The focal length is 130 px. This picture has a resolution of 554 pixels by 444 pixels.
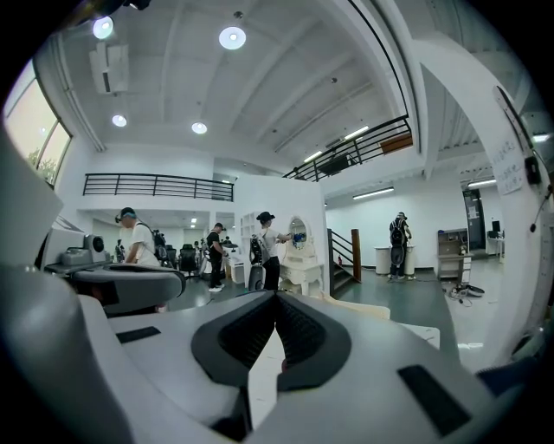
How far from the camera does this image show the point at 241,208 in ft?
14.13

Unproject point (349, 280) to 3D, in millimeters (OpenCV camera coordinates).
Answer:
(1730, 1306, 2761)

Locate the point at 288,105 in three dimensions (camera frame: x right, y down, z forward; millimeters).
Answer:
(432, -4448, 3797)

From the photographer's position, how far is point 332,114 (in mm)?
4128

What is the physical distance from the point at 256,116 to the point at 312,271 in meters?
5.84

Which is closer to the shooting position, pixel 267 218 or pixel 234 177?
pixel 267 218

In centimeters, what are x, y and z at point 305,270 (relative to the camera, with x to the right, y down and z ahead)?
(39.5, 61.4, 170.5)

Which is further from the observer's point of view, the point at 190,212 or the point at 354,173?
the point at 190,212

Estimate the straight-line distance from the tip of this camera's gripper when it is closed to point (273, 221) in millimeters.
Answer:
2792

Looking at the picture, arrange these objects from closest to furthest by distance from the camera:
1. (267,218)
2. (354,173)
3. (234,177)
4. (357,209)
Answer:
(267,218), (354,173), (357,209), (234,177)

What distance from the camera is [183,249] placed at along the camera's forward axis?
336.4cm

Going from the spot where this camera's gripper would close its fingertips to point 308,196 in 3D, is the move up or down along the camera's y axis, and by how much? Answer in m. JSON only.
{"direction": "up", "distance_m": 0.558}

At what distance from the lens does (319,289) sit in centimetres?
187.4

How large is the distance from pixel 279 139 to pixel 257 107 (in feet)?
6.42

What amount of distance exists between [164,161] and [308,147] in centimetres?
671.8

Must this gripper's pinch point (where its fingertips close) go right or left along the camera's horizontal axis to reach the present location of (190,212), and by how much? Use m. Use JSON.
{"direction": "left", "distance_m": 3.222}

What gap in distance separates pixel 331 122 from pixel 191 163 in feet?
20.13

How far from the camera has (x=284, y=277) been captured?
202.3cm

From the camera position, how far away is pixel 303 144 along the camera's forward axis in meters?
6.04

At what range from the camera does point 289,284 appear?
211.2cm

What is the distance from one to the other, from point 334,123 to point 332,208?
3.89m

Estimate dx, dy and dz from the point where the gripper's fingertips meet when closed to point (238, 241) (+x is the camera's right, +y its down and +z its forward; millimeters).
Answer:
(-1276, 467, 4127)

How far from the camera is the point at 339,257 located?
4.39 meters

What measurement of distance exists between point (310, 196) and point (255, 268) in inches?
57.72

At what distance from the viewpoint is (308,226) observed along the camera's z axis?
7.057ft

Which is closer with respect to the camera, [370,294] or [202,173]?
[370,294]

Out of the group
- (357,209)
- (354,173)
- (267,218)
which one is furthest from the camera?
(357,209)
